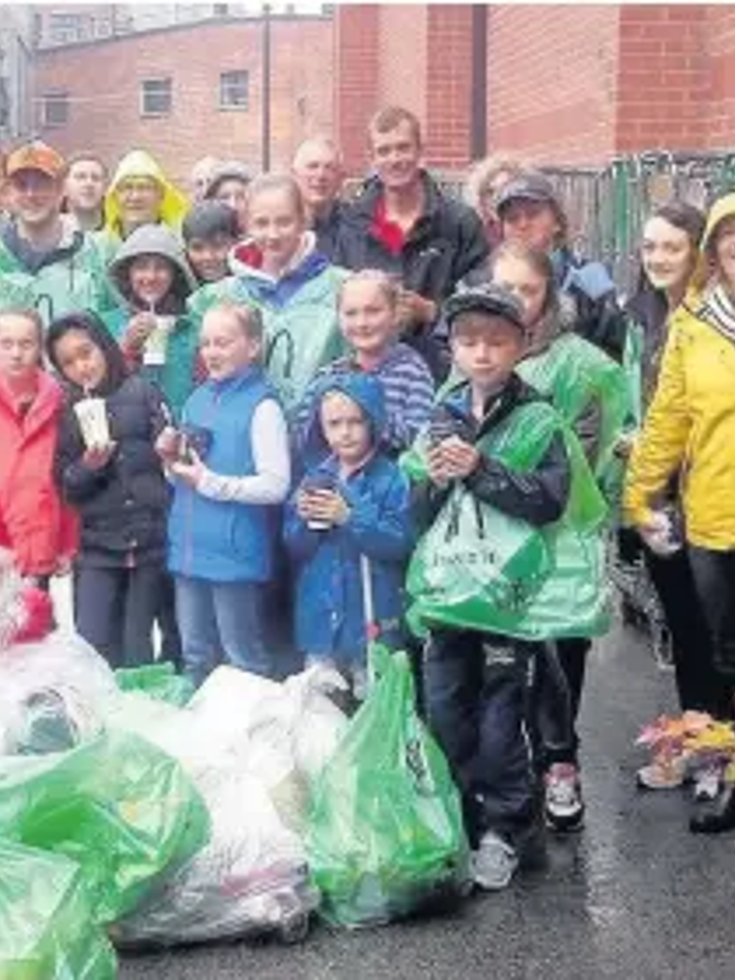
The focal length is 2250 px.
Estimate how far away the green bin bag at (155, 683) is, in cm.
635.9
